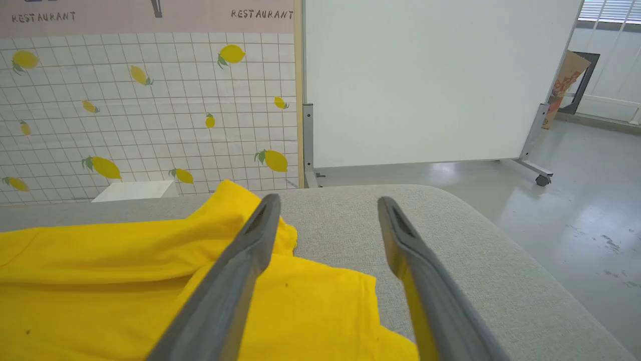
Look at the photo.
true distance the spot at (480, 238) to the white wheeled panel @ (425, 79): 34 inches.
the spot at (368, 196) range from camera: 17 inches.
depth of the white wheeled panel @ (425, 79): 40 inches.
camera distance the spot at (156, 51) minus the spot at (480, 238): 14 inches.
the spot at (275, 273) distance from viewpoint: 10 inches.
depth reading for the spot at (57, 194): 34 inches.
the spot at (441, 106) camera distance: 43 inches.
